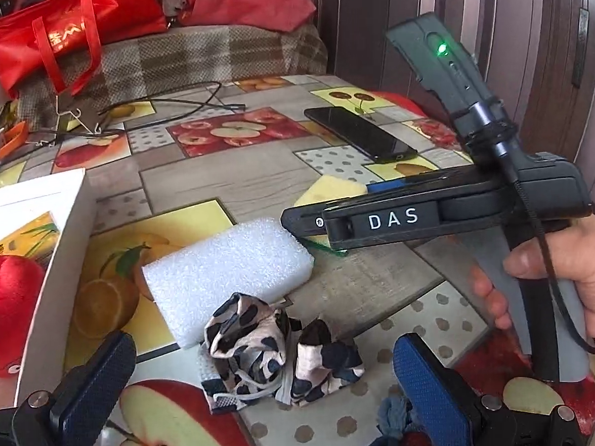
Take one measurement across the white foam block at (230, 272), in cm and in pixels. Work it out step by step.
Actual size ≈ 8.7 cm
Edges: (159, 310), (295, 239)
Size in pixels = sqrt((295 - 159)^2 + (310 - 239)^2) = 153 px
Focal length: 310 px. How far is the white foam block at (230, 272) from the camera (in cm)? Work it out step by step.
Depth = focal length * actual size / size in pixels = 310 * 8.7 / 153 = 17.6 cm
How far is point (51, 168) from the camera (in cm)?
31.1
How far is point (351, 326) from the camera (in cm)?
16.4
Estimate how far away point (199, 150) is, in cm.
32.1
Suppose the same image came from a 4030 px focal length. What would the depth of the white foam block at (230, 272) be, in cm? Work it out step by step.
Depth = focal length * actual size / size in pixels = 4030 * 8.7 / 153 = 229.2 cm
